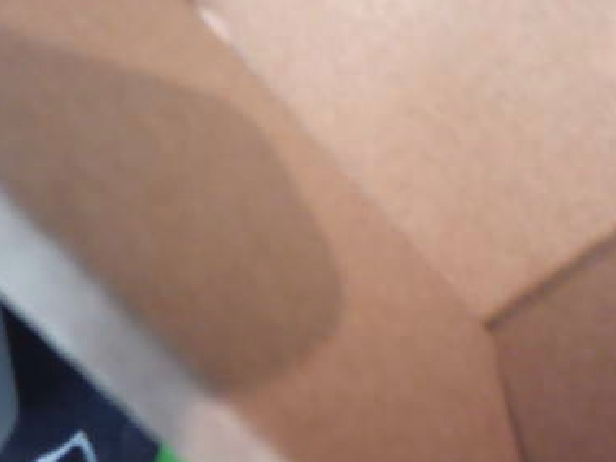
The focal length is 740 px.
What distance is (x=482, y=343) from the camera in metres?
0.107

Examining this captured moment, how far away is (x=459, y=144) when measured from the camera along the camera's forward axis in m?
0.103

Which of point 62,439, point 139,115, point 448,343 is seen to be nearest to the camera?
point 139,115

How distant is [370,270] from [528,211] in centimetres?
3.1

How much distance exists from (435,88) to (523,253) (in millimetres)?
28

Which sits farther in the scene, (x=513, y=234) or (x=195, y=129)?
(x=513, y=234)

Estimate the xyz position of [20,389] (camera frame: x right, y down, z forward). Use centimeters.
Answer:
(-4.6, 2.5, 12.4)

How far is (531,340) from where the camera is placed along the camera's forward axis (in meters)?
0.102

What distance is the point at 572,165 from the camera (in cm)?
10.3

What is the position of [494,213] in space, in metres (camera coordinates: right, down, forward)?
(0.027, -0.003, 0.107)

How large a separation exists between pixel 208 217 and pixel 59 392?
74 mm

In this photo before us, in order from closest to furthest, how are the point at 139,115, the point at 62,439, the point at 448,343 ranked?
1. the point at 139,115
2. the point at 448,343
3. the point at 62,439

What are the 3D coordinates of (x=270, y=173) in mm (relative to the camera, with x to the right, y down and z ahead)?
(-4, -6, 82)

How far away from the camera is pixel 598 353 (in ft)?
0.300

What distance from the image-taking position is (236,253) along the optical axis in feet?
0.209

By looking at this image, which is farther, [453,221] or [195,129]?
[453,221]

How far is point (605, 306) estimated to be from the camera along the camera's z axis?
3.81 inches

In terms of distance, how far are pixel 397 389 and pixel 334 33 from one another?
4.9cm

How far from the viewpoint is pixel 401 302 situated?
90 millimetres

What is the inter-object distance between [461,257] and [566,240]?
1.5 cm

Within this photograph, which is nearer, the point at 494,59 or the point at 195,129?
the point at 195,129

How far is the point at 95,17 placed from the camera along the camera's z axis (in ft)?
0.230
